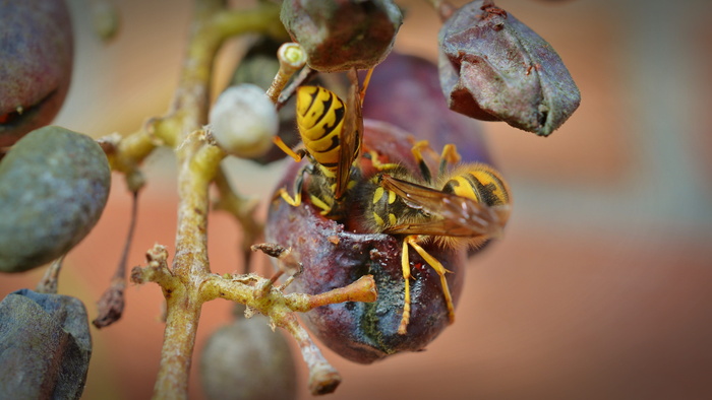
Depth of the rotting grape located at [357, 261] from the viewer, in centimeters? The camera is 9 centimeters from the rotting grape located at [357, 261].
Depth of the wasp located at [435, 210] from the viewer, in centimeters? The camera is 9 centimeters from the wasp located at [435, 210].
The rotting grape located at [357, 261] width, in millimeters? I'd say 17 millimeters.
